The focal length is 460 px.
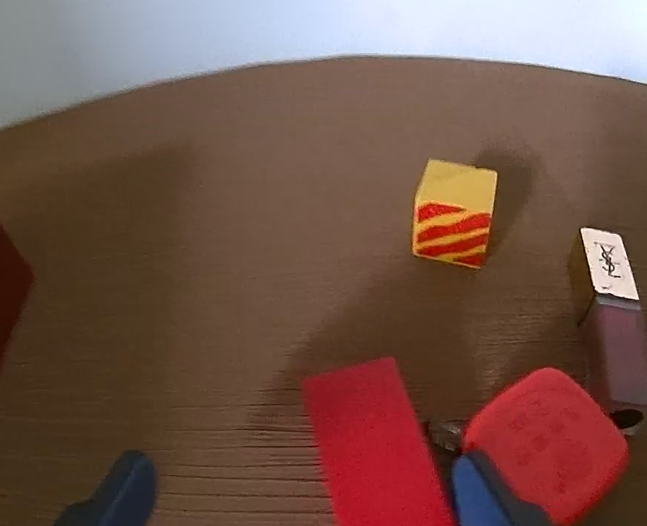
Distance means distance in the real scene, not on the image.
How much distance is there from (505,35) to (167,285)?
1.030ft

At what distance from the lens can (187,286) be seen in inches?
7.72

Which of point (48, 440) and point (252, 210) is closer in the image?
point (48, 440)

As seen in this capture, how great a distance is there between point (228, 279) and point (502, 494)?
0.145 m

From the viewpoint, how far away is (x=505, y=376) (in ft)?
0.504

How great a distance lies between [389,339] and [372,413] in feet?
0.149

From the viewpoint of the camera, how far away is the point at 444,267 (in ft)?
0.637

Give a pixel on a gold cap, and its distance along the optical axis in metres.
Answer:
(609,265), 0.156 metres

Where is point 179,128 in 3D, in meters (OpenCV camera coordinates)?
(-0.102, -0.099, 0.310)

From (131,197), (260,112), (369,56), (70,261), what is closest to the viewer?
(70,261)

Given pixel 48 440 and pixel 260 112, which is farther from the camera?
pixel 260 112

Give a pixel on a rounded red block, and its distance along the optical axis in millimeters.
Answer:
(547, 447), 112 millimeters

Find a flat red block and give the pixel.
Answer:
(376,462)

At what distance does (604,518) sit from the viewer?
11.3 centimetres

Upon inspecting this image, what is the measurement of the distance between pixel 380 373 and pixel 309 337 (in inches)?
1.66

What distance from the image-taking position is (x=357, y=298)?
185mm

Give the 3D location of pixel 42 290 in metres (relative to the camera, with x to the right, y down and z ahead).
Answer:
(-0.144, 0.010, 0.205)

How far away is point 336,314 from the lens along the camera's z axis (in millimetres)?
180

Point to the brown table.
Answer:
[234, 290]

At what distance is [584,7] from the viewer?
27.7 cm

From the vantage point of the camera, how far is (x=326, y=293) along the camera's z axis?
187mm
